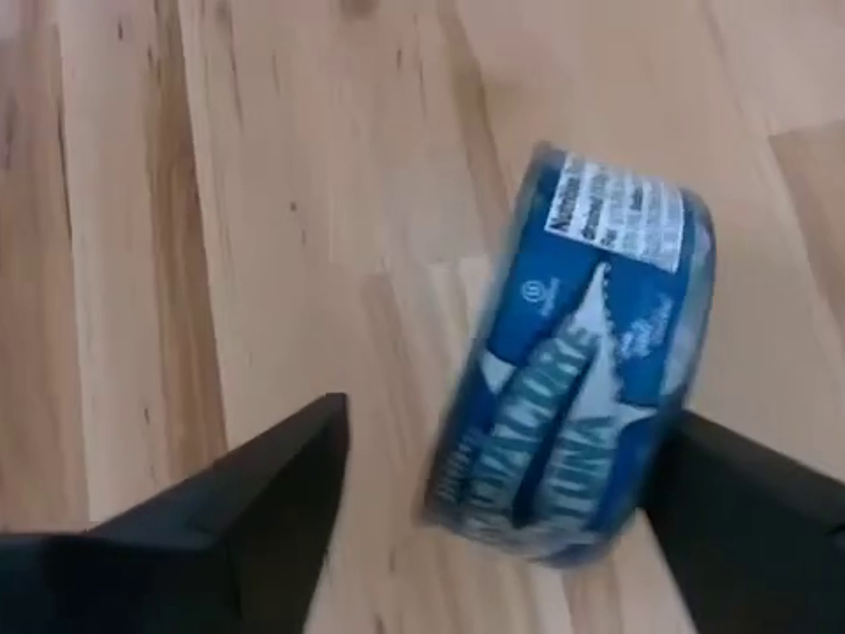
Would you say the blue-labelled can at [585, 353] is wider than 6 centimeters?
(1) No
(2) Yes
1
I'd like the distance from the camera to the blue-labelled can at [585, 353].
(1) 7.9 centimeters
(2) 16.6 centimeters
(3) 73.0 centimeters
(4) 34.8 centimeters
1
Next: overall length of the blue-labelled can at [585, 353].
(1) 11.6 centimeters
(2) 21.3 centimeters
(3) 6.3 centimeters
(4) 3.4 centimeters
3
